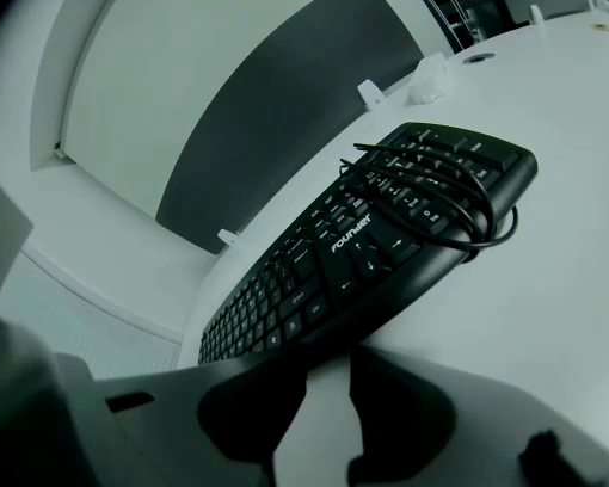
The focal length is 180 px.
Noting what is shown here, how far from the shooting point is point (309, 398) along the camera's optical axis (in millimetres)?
107

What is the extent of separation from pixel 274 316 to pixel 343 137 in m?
0.358

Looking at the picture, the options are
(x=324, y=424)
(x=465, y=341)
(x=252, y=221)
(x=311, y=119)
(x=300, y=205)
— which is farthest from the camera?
(x=252, y=221)

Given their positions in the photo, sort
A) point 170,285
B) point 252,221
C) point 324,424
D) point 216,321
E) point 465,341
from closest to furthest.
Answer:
point 465,341
point 324,424
point 216,321
point 252,221
point 170,285

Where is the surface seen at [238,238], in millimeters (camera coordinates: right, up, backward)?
(-204, 18, -548)

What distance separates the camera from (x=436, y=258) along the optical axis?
80mm

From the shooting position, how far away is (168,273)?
675 mm

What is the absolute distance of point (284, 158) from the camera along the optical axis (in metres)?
0.407

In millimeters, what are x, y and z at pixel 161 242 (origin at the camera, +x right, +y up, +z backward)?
(-644, 12, -720)

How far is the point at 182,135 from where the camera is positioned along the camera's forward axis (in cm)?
50.1

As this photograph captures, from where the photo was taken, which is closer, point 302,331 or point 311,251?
point 302,331

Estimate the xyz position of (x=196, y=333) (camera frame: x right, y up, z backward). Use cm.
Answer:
(-30.9, -24.5, -43.9)

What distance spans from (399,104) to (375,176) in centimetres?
24.3

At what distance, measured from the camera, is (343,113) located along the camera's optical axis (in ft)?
1.115

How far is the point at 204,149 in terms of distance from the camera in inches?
14.81

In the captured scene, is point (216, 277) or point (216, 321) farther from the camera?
point (216, 277)

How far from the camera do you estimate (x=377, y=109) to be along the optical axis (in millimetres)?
299

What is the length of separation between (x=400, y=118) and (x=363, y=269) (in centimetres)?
25.5

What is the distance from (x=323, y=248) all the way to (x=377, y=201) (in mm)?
53

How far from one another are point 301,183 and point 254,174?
139mm

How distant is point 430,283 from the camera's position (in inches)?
3.19

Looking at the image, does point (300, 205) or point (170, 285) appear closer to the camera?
point (300, 205)

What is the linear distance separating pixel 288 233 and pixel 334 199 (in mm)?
55
